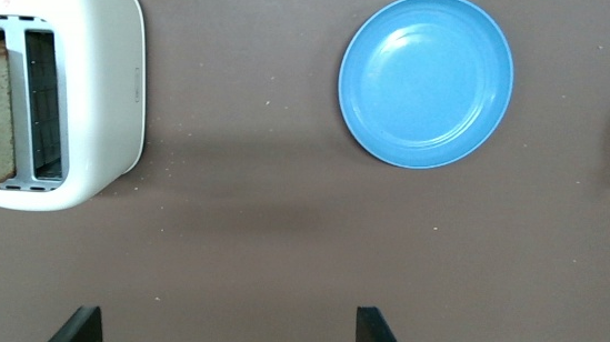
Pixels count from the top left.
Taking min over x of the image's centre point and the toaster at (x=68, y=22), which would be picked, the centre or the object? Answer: The object
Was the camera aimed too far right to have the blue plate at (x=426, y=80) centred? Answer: No
